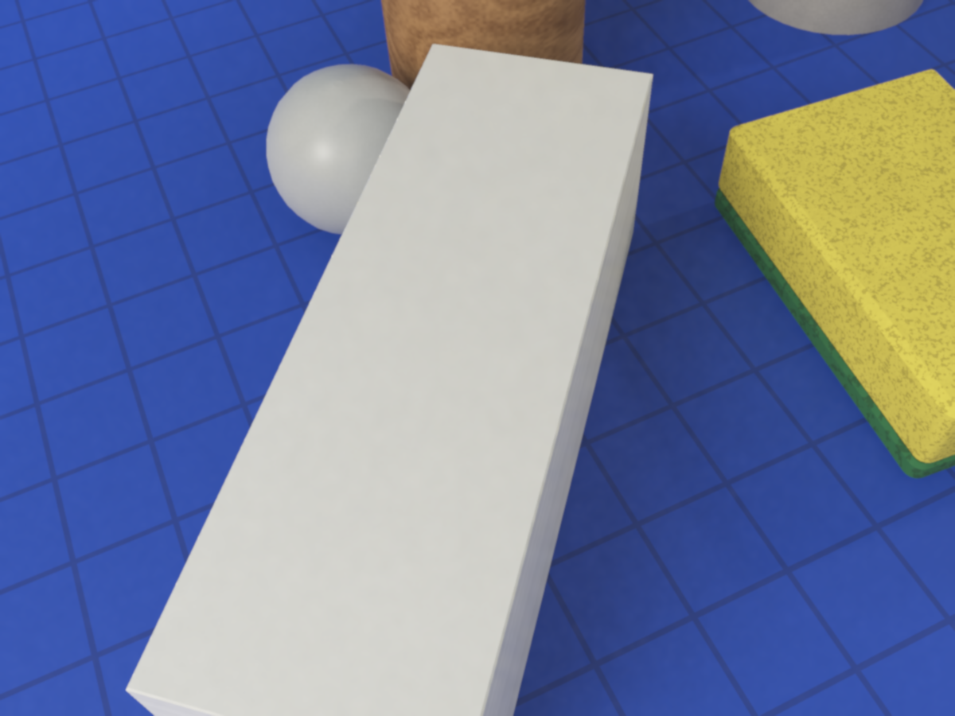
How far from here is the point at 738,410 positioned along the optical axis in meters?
0.22

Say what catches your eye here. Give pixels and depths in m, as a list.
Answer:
- sponge (863, 247): 0.214 m

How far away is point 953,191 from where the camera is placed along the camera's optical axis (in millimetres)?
223

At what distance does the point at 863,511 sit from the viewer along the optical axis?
20.8 centimetres

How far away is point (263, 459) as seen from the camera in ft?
0.53

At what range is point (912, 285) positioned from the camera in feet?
0.68

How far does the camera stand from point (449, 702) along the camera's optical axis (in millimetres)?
137

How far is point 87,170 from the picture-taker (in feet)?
0.92

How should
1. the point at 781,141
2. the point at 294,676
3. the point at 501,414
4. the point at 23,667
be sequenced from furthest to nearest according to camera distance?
the point at 781,141, the point at 23,667, the point at 501,414, the point at 294,676

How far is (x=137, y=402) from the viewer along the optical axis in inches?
9.15

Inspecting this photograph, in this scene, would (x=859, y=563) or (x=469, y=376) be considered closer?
(x=469, y=376)

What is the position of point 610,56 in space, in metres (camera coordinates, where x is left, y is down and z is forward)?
(-0.041, -0.093, 0.299)

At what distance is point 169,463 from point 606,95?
0.13 metres

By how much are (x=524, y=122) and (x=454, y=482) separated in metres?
0.09

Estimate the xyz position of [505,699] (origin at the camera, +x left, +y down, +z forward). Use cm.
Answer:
(-0.5, 5.8, 16.5)

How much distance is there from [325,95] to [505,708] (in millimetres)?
143

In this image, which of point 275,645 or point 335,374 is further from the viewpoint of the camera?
point 335,374

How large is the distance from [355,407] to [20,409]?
0.11 meters
